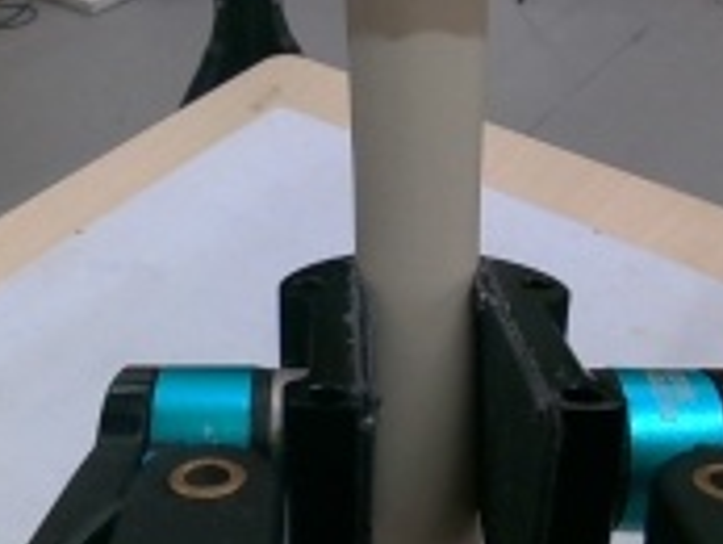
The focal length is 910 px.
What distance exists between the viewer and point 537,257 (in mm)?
557

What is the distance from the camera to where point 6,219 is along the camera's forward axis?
578 mm

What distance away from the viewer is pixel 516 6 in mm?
2390

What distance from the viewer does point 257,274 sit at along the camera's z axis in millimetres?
531

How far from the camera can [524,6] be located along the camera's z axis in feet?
7.85

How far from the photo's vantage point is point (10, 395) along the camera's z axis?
450mm

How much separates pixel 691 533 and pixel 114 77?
206.6 centimetres

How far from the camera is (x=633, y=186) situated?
0.65 meters

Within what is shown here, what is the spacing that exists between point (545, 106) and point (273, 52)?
72.1 centimetres

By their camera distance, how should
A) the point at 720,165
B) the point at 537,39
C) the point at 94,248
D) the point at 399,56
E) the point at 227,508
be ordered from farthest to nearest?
1. the point at 537,39
2. the point at 720,165
3. the point at 94,248
4. the point at 399,56
5. the point at 227,508

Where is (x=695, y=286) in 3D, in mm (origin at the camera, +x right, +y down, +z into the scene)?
(196, 9, 540)

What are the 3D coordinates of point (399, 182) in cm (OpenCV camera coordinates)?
(0.4, -0.9, 8.9)

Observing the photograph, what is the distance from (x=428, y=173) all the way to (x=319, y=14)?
230.0 centimetres

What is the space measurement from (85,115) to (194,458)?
6.291 ft

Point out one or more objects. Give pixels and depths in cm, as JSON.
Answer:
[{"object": "spatula", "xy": [411, 106], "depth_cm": 8.7}]

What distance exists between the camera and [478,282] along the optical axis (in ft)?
0.32

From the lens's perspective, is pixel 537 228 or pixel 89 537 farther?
pixel 537 228

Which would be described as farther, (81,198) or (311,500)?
(81,198)
